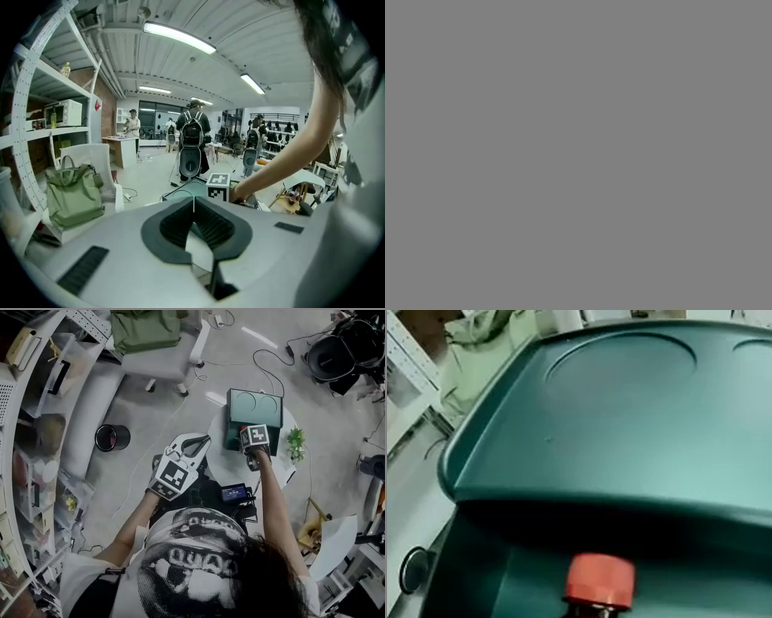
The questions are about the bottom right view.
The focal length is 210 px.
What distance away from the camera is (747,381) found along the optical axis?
8.9 cm

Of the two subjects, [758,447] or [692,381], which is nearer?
[758,447]

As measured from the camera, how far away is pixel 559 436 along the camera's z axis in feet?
0.31

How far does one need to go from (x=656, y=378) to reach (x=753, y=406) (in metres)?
0.04

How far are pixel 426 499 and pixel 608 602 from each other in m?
1.39

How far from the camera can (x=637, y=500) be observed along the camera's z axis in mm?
66

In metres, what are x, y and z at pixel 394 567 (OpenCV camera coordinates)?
(-1.100, 0.511, 0.904)

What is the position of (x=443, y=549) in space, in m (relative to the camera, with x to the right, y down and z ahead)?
(-0.065, 0.036, 0.084)

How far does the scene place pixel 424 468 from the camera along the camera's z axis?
129.0 cm

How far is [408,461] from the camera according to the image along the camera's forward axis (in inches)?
50.87

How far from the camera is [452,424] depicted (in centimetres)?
87.0

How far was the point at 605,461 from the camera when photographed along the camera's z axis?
0.259 ft

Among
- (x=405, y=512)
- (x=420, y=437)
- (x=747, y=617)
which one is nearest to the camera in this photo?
(x=747, y=617)

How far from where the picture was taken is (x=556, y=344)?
0.519ft

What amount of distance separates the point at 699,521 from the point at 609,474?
3.4cm

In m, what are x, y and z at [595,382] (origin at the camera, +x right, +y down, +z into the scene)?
(0.008, -0.042, 0.113)

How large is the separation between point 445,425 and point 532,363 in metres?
1.47

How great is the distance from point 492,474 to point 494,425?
0.03 meters

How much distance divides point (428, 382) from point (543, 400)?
0.89 m

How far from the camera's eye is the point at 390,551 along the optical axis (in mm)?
984

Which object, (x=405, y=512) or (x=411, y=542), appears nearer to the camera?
(x=411, y=542)

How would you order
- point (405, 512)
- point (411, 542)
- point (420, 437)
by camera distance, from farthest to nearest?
point (420, 437), point (405, 512), point (411, 542)

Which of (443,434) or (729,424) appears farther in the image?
(443,434)
